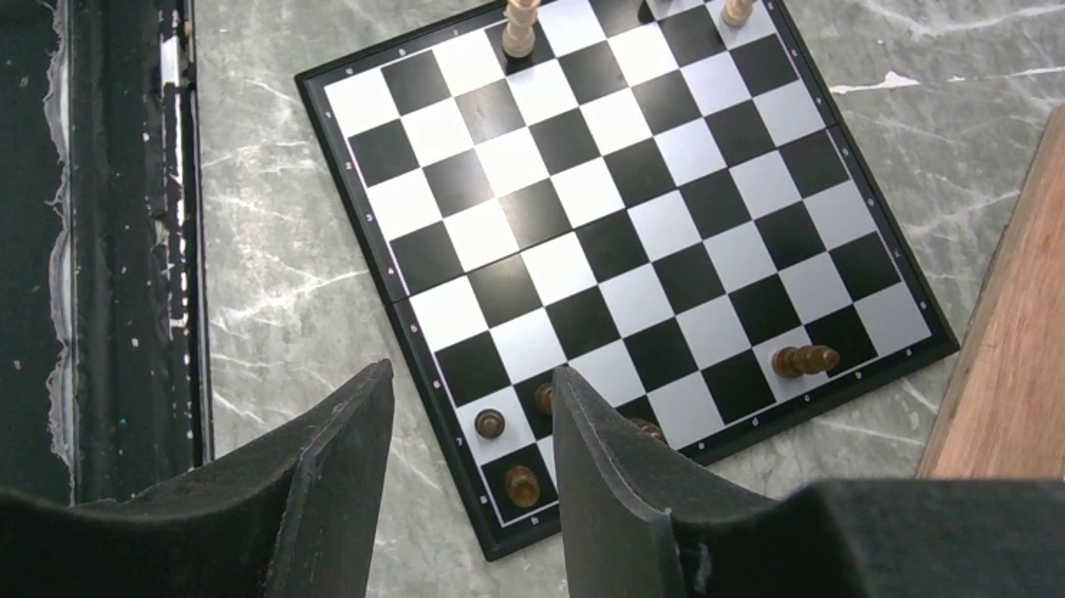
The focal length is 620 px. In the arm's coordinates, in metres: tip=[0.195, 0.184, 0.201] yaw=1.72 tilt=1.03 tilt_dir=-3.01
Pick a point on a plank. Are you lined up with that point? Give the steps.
Plank: pixel (1016, 400)
Going straight down, the gripper lands at: (473, 393)
Offset right in the picture: about 0.296 m
Offset up in the picture: about -0.003 m
Picture right, in the arm's axes = (cos(yaw), sin(yaw)) = (cos(1.72), sin(1.72)) = (-0.149, 0.989)
Picture up, in the arm's axes = (-sin(yaw), cos(yaw)) = (-0.989, -0.149)
Move = offset right * picture right + offset up * picture up = 0.296 * (-0.149, 0.989) + (-0.003) * (-0.989, -0.149) = (-0.041, 0.293) m
Goal = tip + move = (0.195, 0.184) + (-0.041, 0.293) = (0.154, 0.477) m
Distance to move = sqrt((-0.041)^2 + 0.293^2) = 0.296 m
Lined up (within 0.02 m)? 0.296 >= 0.02, so no
